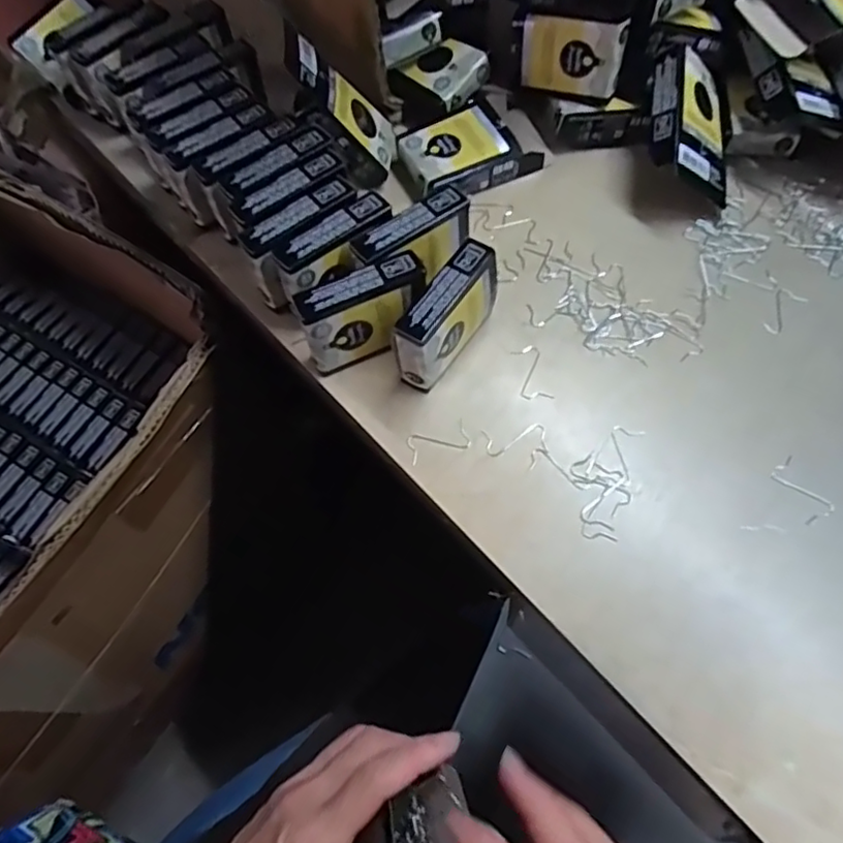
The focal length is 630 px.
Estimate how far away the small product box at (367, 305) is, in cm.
36.0
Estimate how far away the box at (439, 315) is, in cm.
35.6
